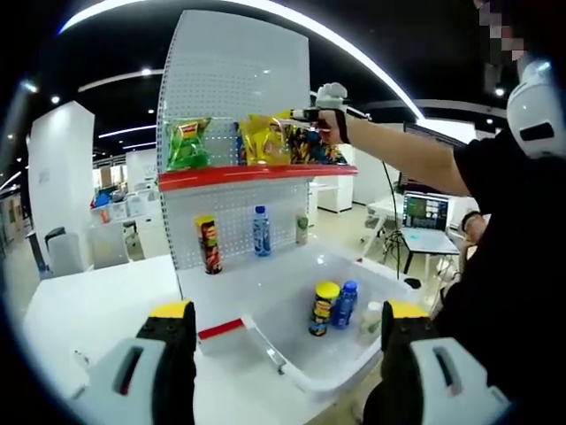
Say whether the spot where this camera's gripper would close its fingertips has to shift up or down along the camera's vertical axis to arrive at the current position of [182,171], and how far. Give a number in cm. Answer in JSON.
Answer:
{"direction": "up", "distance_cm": 14.4}

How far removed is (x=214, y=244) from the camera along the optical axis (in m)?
0.60

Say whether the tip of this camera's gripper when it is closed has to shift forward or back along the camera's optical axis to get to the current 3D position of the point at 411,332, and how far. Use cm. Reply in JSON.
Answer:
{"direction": "back", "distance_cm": 6.4}

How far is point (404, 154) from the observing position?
299 mm

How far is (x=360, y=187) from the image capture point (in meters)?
5.34

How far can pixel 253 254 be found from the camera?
789mm

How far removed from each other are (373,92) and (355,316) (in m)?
4.09

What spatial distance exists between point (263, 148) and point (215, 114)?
0.28 metres

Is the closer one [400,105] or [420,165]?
[420,165]

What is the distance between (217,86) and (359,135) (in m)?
0.59

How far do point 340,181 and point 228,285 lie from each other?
4.44 meters

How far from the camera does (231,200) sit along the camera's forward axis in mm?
733

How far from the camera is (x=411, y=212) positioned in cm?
97.0

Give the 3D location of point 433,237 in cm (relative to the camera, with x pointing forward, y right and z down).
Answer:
(86.1, 86.6, 13.7)

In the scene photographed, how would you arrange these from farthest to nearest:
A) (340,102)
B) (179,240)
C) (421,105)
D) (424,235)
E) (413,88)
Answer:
(421,105), (413,88), (424,235), (179,240), (340,102)

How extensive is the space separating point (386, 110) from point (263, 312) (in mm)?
5486

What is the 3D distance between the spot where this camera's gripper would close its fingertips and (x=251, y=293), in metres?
0.47

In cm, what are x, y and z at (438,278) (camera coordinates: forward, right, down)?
(173.4, 194.0, 82.6)

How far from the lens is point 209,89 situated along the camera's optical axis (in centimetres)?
55.5

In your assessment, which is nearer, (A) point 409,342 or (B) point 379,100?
(A) point 409,342

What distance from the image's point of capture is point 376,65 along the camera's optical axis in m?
1.50

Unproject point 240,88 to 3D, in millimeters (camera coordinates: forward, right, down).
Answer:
(624, -202, -525)

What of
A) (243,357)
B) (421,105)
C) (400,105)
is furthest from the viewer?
(400,105)

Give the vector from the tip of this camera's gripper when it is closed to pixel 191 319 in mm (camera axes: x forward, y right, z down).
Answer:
(-36, -56, 12)

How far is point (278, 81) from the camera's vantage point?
708 mm

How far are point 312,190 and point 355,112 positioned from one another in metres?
2.40

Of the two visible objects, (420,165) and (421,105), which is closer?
(420,165)
